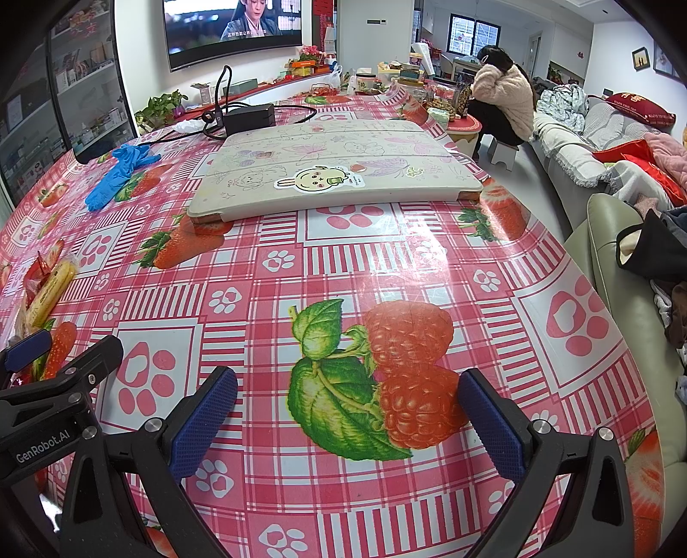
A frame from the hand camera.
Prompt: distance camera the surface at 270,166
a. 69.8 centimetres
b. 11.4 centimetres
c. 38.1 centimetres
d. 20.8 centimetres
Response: d

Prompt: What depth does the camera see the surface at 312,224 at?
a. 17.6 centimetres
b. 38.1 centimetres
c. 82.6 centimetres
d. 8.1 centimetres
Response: a

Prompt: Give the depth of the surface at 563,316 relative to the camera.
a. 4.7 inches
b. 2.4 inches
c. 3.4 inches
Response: a

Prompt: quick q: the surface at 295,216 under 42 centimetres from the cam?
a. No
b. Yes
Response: b

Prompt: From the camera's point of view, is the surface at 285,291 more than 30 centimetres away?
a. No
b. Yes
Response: a

